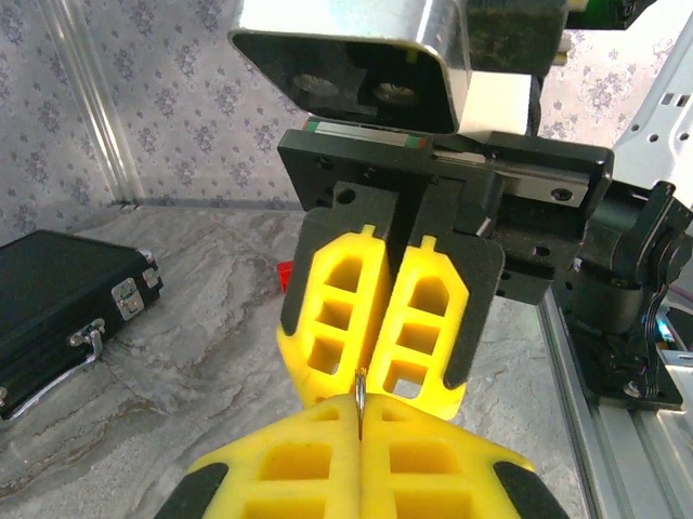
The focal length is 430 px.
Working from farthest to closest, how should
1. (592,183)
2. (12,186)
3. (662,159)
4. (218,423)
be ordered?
1. (12,186)
2. (218,423)
3. (662,159)
4. (592,183)

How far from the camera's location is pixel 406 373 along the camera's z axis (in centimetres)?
11.8

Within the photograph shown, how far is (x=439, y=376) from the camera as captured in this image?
11.1 centimetres

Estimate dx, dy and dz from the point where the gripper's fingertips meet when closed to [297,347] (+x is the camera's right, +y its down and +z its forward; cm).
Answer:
(-1.7, -1.0, 2.9)

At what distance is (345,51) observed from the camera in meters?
0.078

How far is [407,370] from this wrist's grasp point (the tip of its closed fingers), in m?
0.028

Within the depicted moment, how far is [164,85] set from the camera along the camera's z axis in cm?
72.0

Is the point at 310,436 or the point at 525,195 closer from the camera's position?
the point at 310,436

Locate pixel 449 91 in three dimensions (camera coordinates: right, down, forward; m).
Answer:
(0.019, -0.033, 0.082)

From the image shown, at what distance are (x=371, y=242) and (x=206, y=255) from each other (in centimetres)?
51.2

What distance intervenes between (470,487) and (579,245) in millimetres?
99

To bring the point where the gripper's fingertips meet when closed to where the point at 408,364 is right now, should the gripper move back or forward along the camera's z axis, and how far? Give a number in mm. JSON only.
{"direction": "forward", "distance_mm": 21}

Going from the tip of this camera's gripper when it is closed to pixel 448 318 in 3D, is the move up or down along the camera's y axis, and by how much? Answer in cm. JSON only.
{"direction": "up", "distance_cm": 2.0}

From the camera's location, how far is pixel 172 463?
0.320 m

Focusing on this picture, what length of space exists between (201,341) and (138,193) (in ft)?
1.769

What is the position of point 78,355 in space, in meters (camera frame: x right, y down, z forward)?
(-0.263, 0.091, 0.404)

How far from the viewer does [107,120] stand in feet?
2.503

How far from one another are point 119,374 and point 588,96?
67.6 cm

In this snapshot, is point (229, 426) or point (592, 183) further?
point (229, 426)

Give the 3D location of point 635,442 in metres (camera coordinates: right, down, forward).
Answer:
(0.210, 0.136, 0.311)

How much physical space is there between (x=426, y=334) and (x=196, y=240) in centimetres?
57.4

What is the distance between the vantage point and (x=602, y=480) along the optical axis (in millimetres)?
289

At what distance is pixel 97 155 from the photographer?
2.550 feet

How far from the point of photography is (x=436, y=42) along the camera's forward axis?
6.9 centimetres

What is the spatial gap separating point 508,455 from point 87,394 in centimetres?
42.6

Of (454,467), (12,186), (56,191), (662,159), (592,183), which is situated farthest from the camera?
(56,191)

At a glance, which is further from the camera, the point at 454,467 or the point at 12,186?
the point at 12,186
